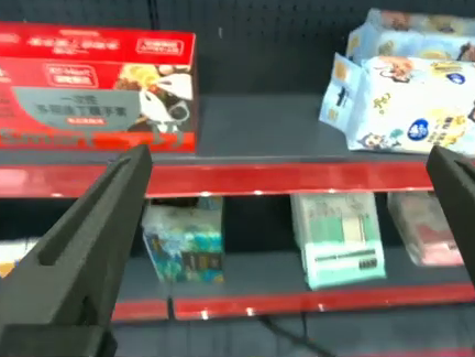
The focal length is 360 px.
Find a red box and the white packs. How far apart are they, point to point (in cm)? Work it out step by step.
Red box: at (67, 84), depth: about 36.1 cm
White packs: at (430, 99), depth: about 40.9 cm
Offset across the image: about 38.4 cm
Depth offset = 40.9 - 36.1 = 4.8 cm
Straight-line distance = sqrt(offset across the image^2 + depth offset^2) = sqrt(38.4^2 + 4.8^2) = 38.7 cm
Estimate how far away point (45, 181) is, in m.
0.412
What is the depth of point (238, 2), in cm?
58.0
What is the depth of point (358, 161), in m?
0.457
